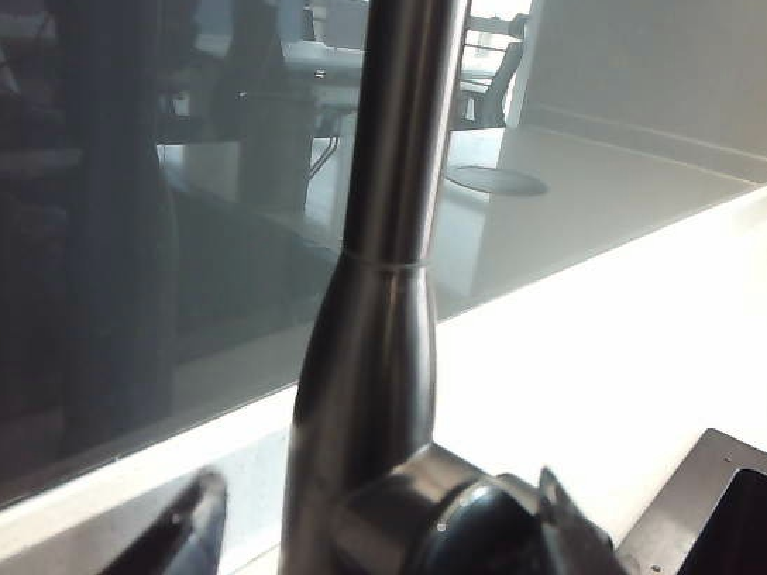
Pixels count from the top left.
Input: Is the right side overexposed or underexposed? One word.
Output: Overexposed
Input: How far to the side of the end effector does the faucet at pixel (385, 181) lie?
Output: 1 mm right.
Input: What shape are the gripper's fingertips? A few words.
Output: Tapered and pointed
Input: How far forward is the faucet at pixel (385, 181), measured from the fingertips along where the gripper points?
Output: 24 mm.
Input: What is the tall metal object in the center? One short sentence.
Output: It is a metal faucet.
